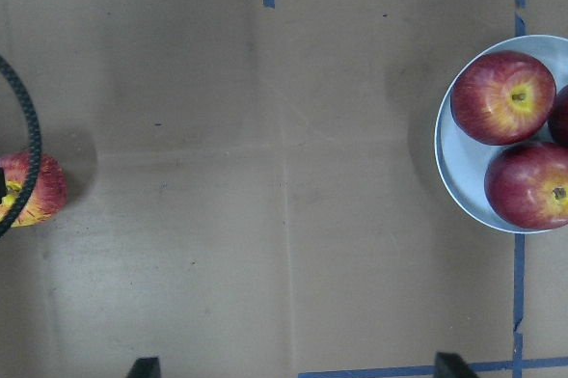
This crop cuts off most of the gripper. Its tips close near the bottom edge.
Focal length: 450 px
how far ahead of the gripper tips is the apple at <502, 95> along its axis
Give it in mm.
213
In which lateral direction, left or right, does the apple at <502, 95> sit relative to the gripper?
right
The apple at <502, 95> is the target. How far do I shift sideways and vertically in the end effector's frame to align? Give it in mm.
180 to the right, 125 up
